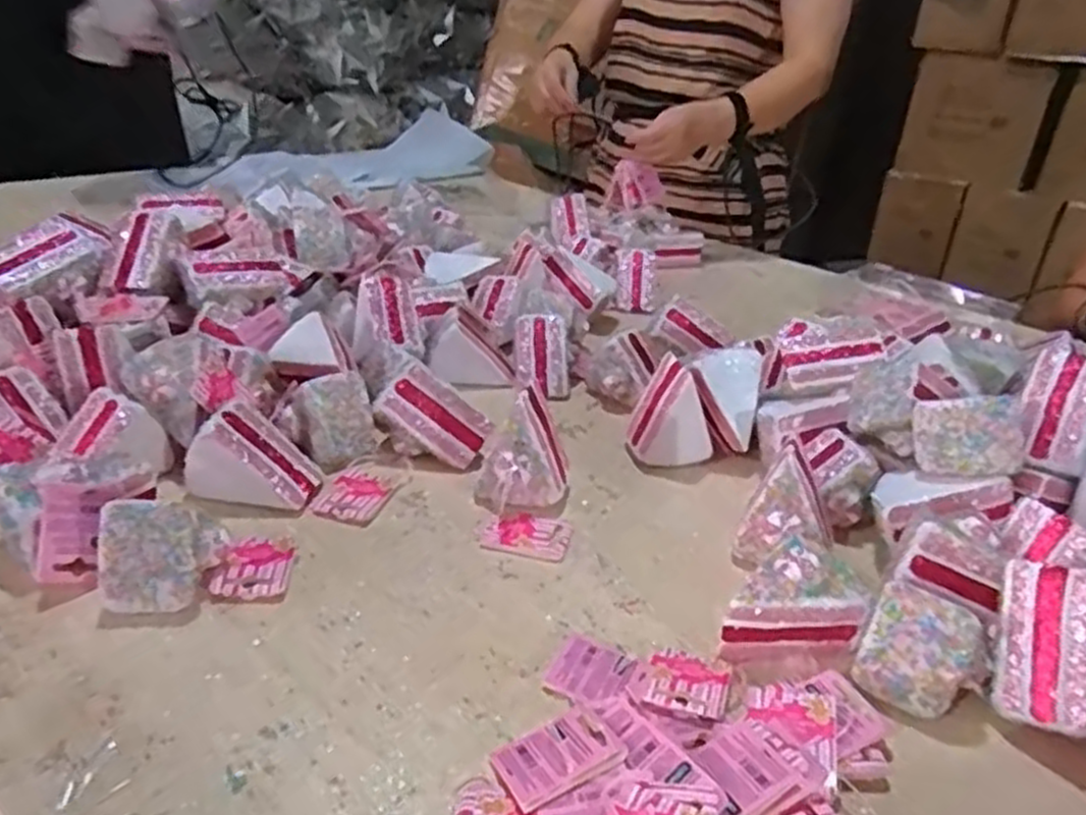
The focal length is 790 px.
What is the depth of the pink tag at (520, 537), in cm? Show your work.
Edges: (483, 528), (568, 546)
True size ≈ 6.3 cm
Size in the image = √((568 − 483)² + (546 − 528)²) = 87 px
Depth = focal length × true size ÷ size in the image = 790 × 6.3 ÷ 87 = 57.2 cm
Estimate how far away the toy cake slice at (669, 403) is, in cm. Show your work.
Edges: (669, 352), (669, 467)
True size ≈ 9.8 cm
Size in the image = 467 − 352 = 115 px
Depth = focal length × true size ÷ size in the image = 790 × 9.8 ÷ 115 = 67.3 cm
